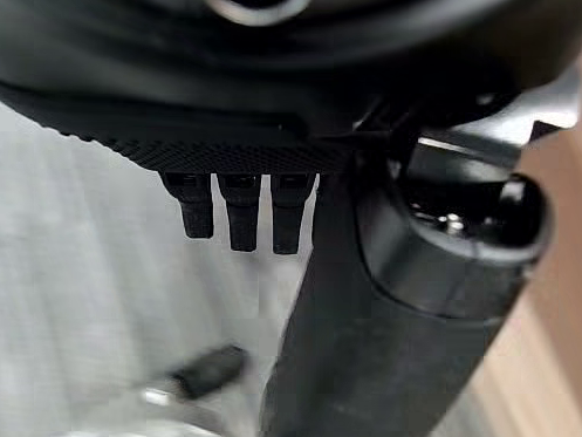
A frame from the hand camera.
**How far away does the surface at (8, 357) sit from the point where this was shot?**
0.477 m

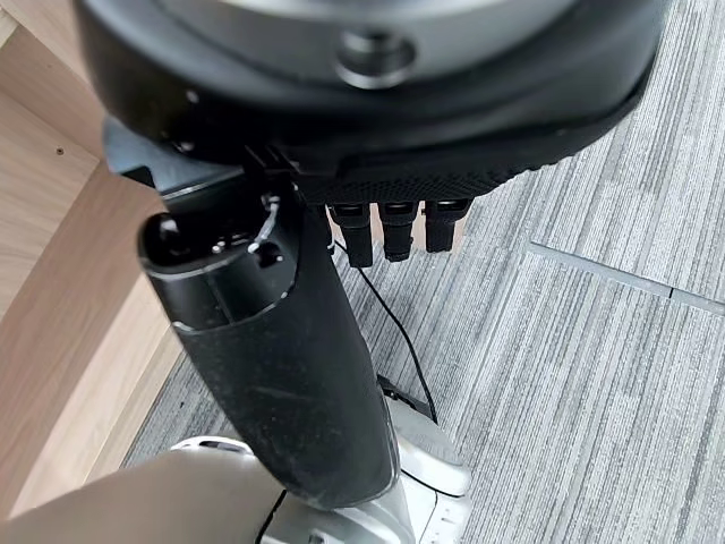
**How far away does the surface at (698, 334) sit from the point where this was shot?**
0.507 m

